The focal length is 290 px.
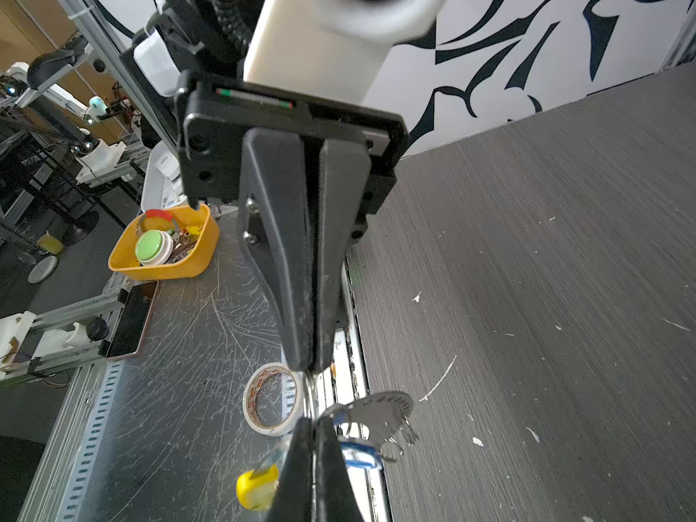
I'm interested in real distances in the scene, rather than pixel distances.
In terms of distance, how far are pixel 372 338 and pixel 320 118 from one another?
1.239 feet

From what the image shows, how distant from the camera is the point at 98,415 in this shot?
1.548 feet

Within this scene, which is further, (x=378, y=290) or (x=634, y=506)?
(x=378, y=290)

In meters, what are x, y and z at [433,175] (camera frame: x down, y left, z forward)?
(-0.163, -0.166, 0.621)

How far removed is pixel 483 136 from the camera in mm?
650

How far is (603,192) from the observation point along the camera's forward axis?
0.52 m

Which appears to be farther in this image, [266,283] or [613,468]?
[613,468]

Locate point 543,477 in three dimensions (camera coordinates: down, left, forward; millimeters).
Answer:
(218, -207, 340)

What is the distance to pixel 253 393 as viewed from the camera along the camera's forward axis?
16.93 inches

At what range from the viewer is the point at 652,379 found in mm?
374

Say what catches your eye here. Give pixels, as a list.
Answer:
- blue key (360, 454)

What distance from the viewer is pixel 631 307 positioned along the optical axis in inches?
16.49

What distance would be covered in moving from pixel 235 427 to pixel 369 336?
24.0 centimetres

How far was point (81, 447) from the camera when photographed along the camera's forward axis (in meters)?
0.45

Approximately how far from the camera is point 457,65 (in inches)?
24.32

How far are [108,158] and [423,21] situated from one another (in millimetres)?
1258

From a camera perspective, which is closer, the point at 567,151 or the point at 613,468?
the point at 613,468

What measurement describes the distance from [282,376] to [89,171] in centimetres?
106.2
